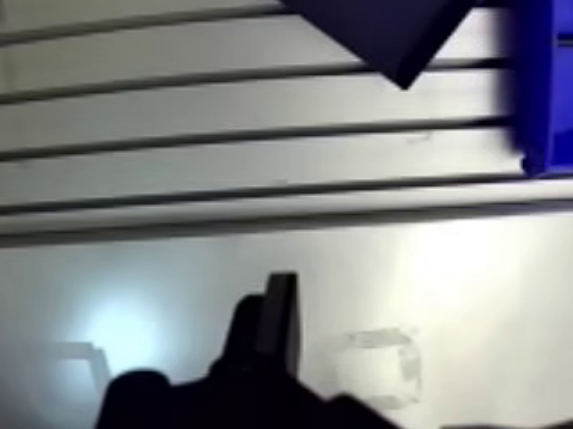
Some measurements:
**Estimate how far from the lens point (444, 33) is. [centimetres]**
~49.3 centimetres

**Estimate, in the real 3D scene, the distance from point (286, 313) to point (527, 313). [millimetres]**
~520 millimetres

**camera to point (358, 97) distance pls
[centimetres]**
~53.9 centimetres

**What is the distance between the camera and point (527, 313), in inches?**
~24.0 inches

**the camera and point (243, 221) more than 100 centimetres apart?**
no

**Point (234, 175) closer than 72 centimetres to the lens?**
yes

